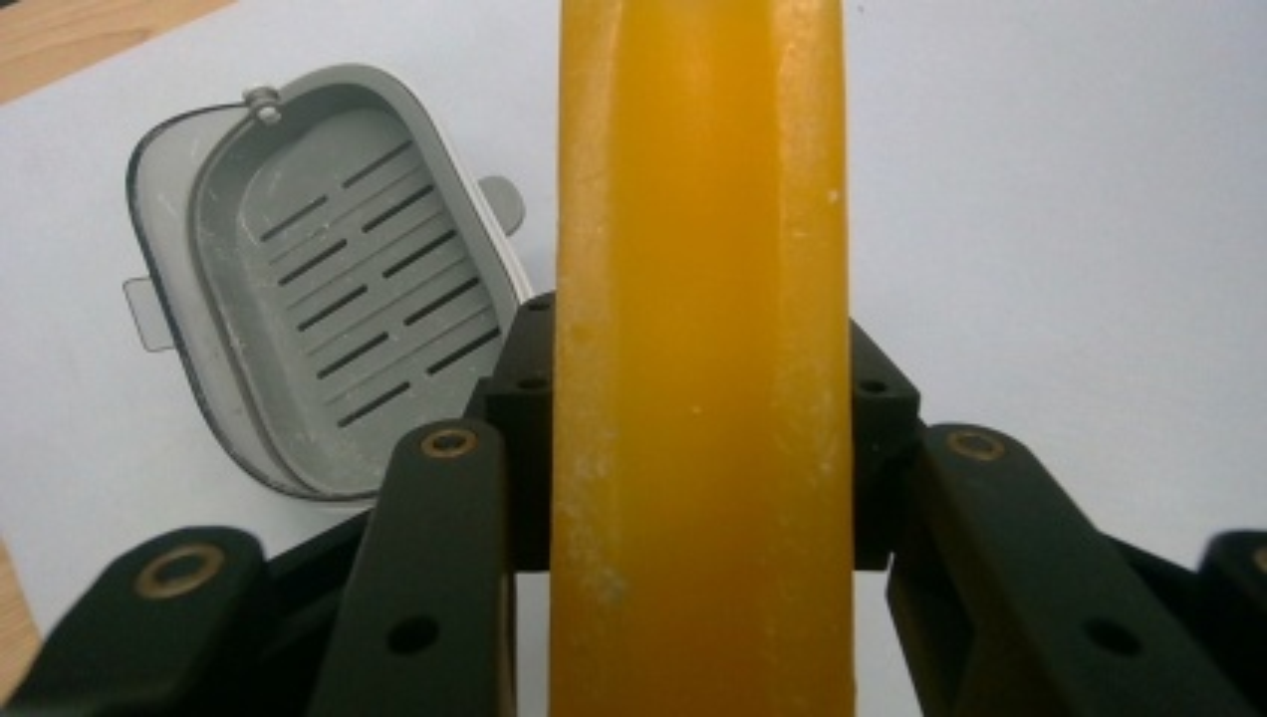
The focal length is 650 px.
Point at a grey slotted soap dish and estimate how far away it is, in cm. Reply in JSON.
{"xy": [321, 276], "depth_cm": 19.2}
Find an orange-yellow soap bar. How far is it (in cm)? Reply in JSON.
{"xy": [697, 359], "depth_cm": 7.2}
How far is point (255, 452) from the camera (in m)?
0.17
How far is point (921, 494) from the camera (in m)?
0.07
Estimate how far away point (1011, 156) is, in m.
0.25
